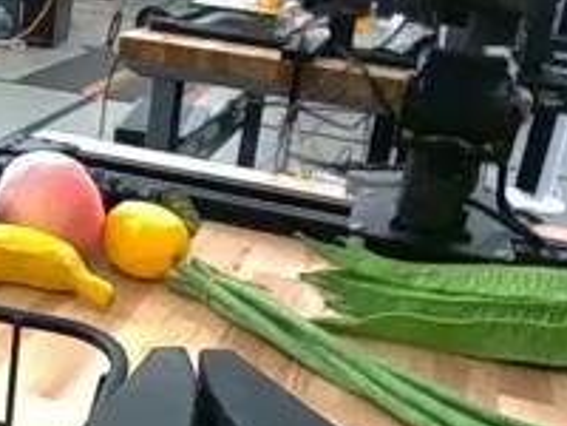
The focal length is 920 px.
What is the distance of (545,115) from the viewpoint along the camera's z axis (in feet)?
2.454

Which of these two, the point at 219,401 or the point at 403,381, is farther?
the point at 403,381

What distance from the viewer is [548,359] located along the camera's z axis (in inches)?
23.41

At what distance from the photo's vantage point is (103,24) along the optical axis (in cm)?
565.1

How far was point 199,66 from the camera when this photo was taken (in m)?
1.746

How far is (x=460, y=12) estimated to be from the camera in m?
0.648

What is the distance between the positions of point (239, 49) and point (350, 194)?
98.6 centimetres

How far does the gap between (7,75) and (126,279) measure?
178.88 inches

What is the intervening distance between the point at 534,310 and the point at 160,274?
23.7 centimetres

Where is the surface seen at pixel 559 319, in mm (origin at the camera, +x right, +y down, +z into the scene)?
(165, 65, 594)

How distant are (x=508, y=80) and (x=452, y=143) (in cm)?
6.4

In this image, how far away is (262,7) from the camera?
7.143 ft

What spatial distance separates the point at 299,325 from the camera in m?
0.559

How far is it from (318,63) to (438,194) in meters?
1.003

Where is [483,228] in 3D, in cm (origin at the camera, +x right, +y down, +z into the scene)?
(15.4, 1.3, 76.8)

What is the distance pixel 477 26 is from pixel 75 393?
378 millimetres

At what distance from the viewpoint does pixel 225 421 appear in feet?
0.280

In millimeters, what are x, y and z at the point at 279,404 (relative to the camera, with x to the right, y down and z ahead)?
(-1, 18, 88)

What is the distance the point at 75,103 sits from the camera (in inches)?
168.35
